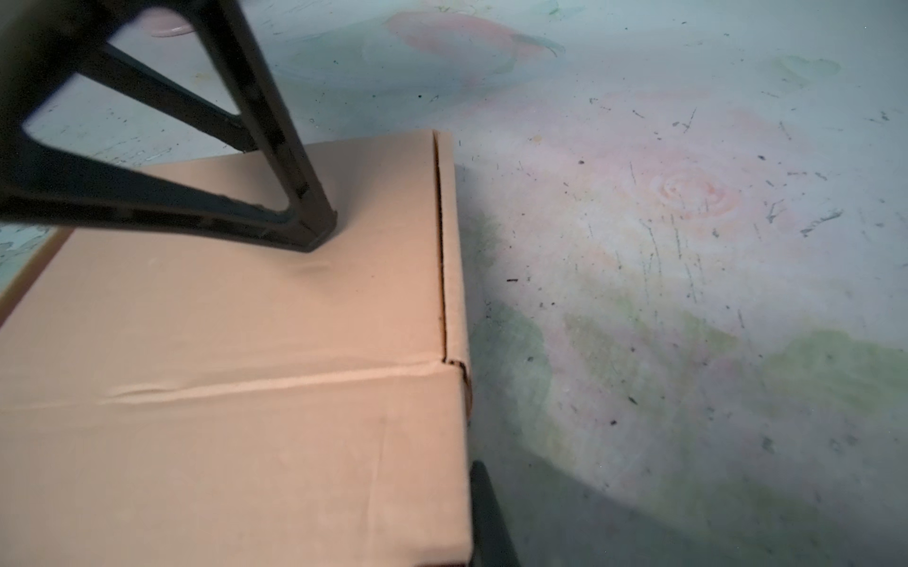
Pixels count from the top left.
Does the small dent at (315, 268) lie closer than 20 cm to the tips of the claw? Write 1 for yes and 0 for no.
1
